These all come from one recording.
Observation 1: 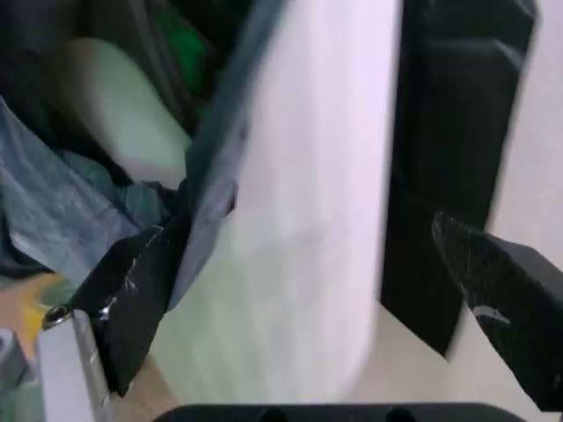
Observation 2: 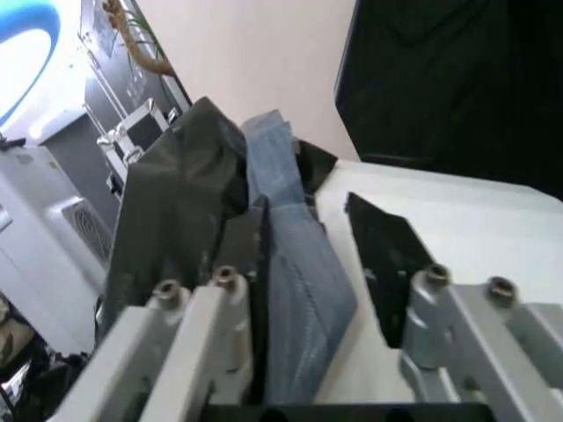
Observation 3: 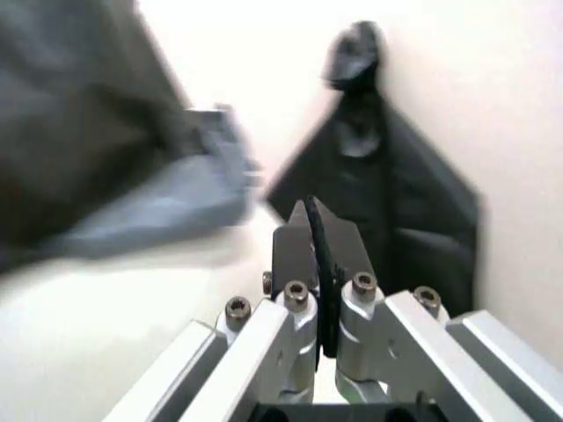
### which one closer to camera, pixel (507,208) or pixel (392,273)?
Pixel (507,208).

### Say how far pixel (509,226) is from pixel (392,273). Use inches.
4.6 in.

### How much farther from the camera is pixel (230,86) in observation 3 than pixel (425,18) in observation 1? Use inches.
9.6 in.

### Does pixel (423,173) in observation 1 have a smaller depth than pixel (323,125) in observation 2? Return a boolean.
True

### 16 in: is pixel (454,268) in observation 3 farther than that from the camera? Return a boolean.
False

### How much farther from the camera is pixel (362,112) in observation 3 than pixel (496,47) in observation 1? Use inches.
4.1 in.

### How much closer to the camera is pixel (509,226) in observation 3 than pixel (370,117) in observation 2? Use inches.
4.0 in.

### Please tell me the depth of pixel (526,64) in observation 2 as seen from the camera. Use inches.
10.8 in.

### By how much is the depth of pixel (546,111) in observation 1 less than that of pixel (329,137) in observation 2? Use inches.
8.9 in.

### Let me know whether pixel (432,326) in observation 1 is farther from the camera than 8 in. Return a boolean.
True

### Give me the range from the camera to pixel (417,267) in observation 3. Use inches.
11.4 in.

